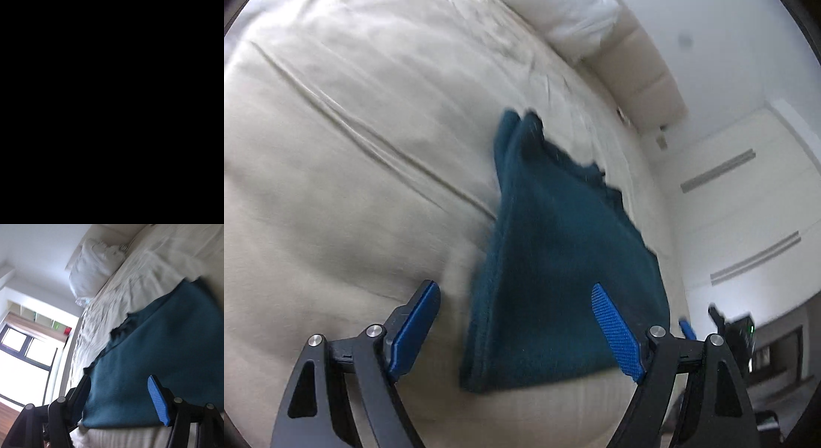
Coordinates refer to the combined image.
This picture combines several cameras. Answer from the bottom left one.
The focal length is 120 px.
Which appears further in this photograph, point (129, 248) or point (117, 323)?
point (129, 248)

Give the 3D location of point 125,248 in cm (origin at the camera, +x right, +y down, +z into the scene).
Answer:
(14.2, -103.5, 110.5)

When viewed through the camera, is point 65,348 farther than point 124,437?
Yes

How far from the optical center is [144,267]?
447mm

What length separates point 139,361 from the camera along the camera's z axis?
225 millimetres

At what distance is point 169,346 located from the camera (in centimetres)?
17.7

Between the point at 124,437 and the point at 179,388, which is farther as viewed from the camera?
the point at 124,437

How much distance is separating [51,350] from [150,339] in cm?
272.8

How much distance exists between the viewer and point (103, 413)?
254mm

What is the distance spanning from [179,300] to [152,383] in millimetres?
180

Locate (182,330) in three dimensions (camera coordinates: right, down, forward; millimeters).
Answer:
(113, -11, 167)

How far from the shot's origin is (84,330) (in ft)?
3.10

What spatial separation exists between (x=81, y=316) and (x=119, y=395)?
7.032ft

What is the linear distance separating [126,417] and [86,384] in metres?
0.16

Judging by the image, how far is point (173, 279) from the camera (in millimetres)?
252

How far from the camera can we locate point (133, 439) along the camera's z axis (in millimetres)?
152

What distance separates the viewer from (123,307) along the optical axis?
1.482ft

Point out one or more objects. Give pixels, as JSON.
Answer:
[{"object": "bright window", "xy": [16, 361]}]
